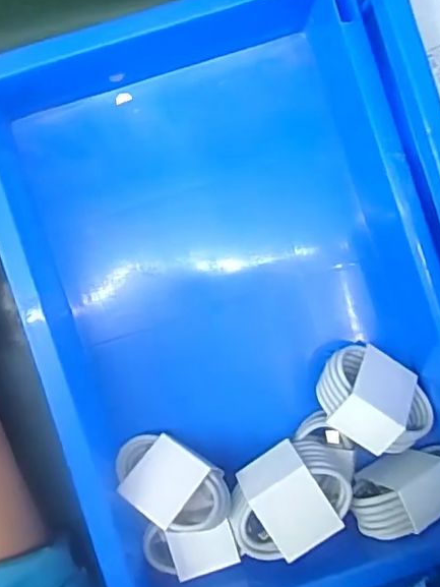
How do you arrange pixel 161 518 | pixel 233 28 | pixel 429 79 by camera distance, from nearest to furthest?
pixel 429 79, pixel 161 518, pixel 233 28

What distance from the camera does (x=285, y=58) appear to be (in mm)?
335

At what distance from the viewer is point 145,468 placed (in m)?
0.314

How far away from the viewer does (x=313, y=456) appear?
1.030 feet

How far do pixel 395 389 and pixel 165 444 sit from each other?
0.132m

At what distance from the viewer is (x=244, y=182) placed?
346 millimetres

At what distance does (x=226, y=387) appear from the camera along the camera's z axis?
1.148 feet

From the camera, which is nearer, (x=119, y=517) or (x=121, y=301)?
(x=119, y=517)

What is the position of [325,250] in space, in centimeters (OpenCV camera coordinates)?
(6.3, -2.6, 34.8)

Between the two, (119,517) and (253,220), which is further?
(253,220)

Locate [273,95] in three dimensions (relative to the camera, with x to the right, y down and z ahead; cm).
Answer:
(3.2, -11.6, 33.7)

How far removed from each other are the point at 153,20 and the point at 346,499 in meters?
0.269

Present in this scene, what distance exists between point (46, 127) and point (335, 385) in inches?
8.65

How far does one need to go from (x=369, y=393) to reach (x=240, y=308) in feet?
0.292

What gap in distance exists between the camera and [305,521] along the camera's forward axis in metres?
0.303

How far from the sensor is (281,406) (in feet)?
1.138

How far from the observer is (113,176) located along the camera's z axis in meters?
0.341

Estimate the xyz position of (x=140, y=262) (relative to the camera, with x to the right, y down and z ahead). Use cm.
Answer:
(-4.8, -1.9, 34.7)

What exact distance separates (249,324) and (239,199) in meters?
0.075

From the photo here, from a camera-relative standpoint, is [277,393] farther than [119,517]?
Yes

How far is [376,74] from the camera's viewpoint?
0.960 feet

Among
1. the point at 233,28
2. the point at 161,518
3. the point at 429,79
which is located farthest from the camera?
the point at 233,28

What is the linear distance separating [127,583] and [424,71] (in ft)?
0.932
